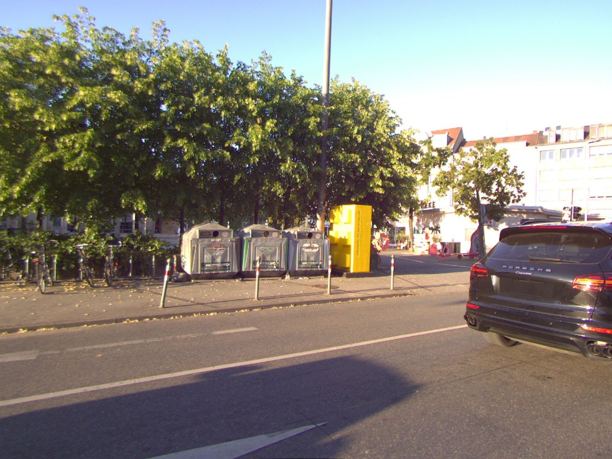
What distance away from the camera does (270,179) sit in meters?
12.2

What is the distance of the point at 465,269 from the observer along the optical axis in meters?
4.66

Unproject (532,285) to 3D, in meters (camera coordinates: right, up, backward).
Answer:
(2.41, -0.57, -4.00)

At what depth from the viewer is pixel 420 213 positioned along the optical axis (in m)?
39.2

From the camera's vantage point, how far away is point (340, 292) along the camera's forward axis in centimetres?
950

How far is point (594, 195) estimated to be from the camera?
2301 inches

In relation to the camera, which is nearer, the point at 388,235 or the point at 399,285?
the point at 399,285

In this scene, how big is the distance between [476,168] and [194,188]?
18.0 meters

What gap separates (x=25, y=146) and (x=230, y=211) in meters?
5.71

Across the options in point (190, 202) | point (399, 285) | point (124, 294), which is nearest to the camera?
point (124, 294)

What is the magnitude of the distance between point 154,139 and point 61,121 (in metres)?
2.40

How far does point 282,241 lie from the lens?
11.8 metres

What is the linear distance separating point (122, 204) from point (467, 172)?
20683 millimetres

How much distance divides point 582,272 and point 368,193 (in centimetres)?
1139

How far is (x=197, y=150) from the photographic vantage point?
10941mm

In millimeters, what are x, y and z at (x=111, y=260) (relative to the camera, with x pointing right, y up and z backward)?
(-5619, -868, -10868)

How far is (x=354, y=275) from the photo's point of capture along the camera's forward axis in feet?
41.3

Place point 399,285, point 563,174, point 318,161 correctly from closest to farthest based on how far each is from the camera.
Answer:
point 399,285
point 318,161
point 563,174

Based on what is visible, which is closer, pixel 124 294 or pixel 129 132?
pixel 124 294

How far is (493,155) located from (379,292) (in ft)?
58.8

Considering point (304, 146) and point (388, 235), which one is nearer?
point (304, 146)

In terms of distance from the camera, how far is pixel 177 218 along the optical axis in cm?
1279

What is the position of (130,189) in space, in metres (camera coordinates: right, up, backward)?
(-4.95, 1.08, -10.64)
